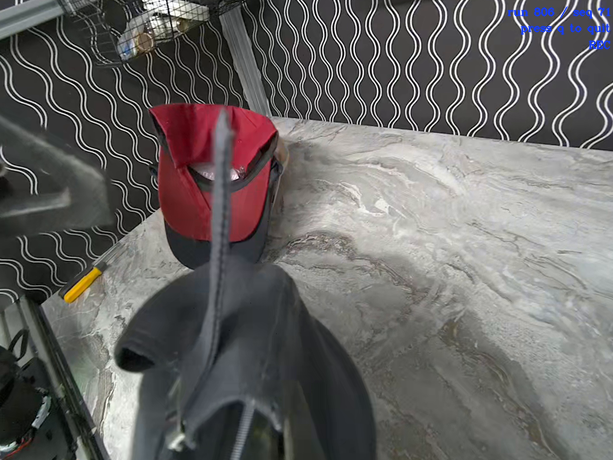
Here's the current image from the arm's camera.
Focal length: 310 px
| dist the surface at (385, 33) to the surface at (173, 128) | 435mm |
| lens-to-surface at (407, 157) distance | 604mm |
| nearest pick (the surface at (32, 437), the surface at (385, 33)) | the surface at (32, 437) |
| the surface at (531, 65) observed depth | 502mm |
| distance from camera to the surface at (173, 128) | 452mm |
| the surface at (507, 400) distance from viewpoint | 304mm |
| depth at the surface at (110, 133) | 636mm |
